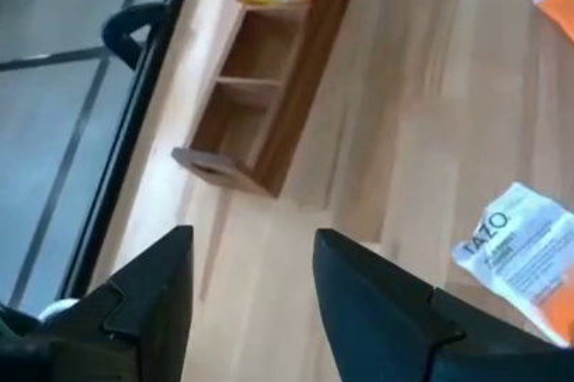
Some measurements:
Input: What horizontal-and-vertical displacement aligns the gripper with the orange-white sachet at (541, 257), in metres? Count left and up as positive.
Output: -0.18, -0.08
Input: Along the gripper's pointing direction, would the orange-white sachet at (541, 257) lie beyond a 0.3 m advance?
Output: no
